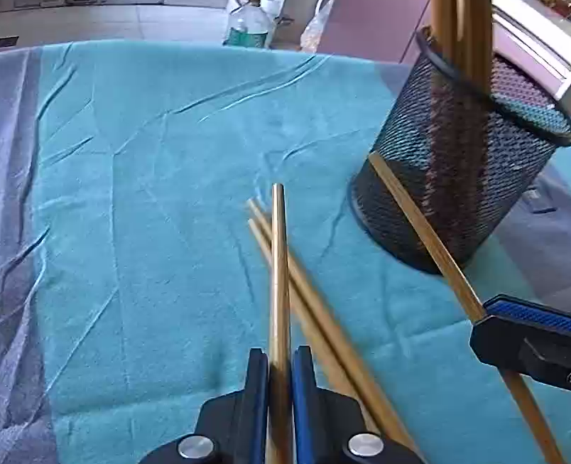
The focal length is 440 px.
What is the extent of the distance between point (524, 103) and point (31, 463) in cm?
26.7

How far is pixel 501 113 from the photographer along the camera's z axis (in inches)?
5.76

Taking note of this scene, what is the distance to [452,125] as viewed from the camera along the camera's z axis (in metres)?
0.165

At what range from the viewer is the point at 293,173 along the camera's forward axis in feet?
0.759

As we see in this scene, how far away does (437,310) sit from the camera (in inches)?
7.80

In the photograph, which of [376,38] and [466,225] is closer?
[466,225]

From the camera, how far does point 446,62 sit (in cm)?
15.6

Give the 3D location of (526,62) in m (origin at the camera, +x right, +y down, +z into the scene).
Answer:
(0.443, -0.316, 0.673)

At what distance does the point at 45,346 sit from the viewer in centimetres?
13.3

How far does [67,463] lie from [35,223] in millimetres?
100

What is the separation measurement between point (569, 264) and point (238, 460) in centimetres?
27.9

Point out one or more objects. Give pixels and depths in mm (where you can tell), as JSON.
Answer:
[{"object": "bamboo chopstick", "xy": [280, 275], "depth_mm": 148}, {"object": "black mesh cup", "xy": [457, 190]}]

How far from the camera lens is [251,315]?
0.168 meters

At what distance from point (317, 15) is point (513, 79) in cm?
153.2

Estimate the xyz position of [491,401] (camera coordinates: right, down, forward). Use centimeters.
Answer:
(9.3, 7.5, 17.1)

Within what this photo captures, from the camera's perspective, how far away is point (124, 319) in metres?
0.150

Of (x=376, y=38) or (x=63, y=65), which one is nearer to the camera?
(x=63, y=65)

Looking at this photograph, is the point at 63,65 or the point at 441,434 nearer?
the point at 441,434
